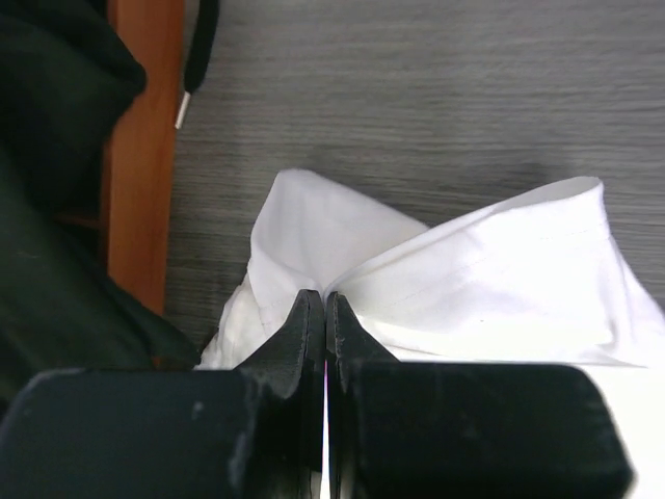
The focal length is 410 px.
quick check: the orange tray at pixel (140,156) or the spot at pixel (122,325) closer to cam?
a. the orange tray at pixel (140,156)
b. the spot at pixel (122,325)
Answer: b.
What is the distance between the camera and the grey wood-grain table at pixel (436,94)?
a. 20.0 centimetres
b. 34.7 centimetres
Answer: a.
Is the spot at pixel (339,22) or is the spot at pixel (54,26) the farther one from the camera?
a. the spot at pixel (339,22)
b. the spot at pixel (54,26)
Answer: a.
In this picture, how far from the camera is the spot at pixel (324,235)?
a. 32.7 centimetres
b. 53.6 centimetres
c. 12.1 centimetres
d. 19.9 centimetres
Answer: d.
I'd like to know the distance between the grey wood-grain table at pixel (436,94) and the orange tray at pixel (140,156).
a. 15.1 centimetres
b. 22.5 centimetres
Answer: a.
